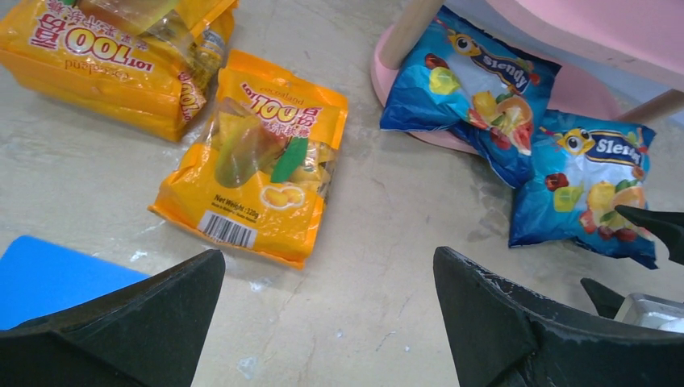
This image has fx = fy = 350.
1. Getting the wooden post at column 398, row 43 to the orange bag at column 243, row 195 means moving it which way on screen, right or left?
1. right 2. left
2. left
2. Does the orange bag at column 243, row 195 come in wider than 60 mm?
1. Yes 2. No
1. Yes
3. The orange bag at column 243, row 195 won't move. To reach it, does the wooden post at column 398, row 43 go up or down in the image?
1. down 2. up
1. down
